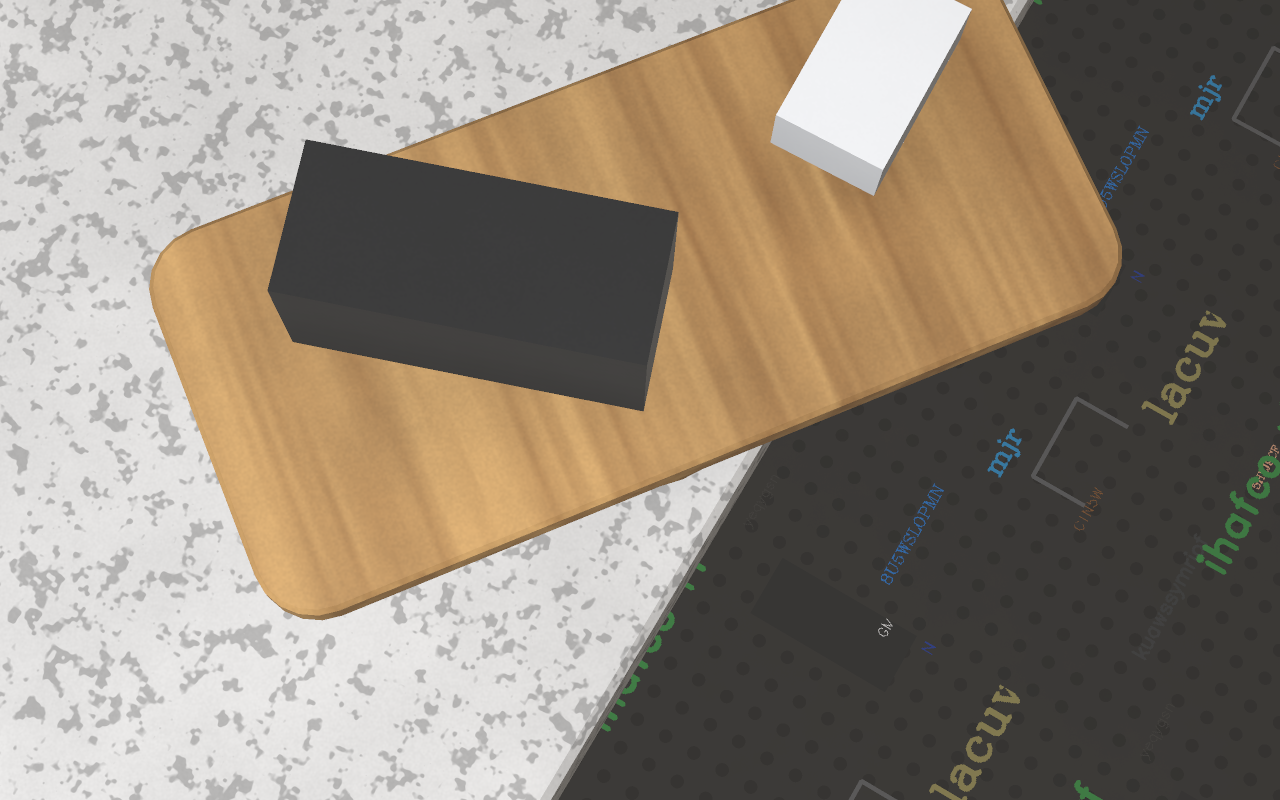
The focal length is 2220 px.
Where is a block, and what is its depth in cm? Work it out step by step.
Pixel: (867, 85)
Edges: (816, 45), (923, 104)
Span in the image = sqrt((923 - 816)**2 + (104 - 45)**2) = 122 px
Real span ~ 2.4 cm
Distance from the camera = focal length * real span / span in the image = 2220 * 2.4 / 122 = 43.7 cm
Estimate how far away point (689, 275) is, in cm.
44.4
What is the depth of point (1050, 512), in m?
1.313
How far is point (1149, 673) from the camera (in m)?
1.290
